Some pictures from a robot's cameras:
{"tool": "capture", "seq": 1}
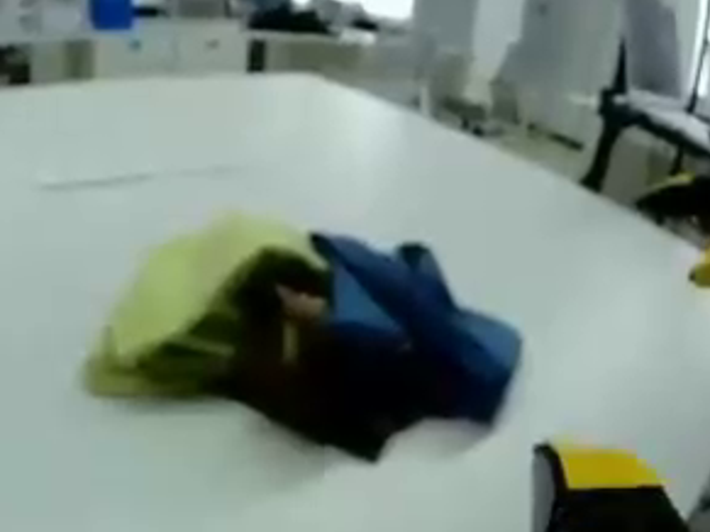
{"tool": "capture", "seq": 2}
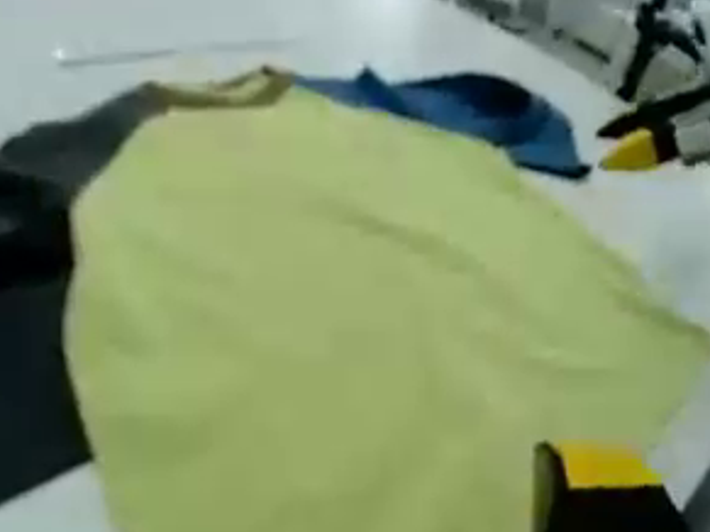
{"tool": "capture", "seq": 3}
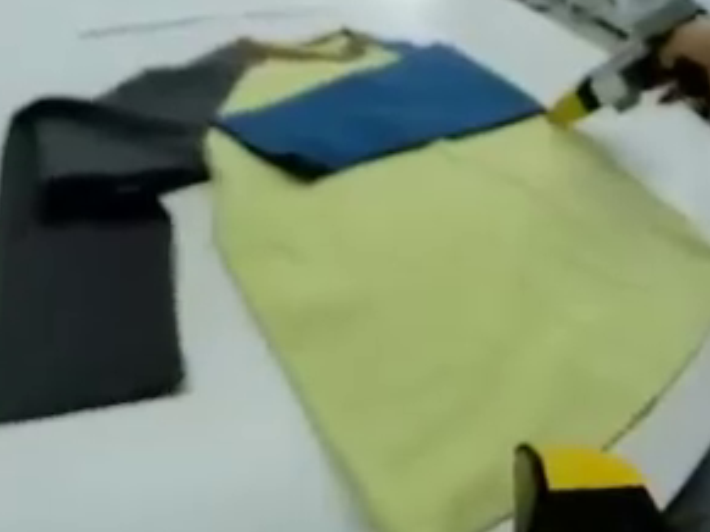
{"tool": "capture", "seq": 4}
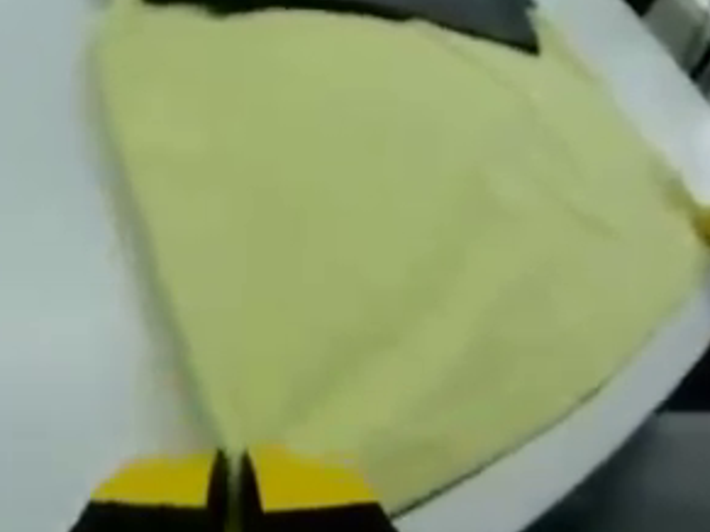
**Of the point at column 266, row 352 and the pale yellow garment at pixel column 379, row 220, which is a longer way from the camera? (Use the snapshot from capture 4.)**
pale yellow garment at pixel column 379, row 220

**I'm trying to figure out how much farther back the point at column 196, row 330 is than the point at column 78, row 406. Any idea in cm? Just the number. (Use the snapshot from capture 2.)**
3.9

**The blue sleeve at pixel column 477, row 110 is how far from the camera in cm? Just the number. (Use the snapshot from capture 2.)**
48.8

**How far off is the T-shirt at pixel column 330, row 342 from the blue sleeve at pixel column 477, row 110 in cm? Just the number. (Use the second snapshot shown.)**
33.5

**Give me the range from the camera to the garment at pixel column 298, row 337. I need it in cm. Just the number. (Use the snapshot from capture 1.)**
26.4

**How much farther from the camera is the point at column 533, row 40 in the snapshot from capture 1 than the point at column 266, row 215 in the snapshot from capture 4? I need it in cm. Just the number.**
435.8

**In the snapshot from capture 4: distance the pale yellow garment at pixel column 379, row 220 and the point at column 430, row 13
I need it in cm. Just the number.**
17.7

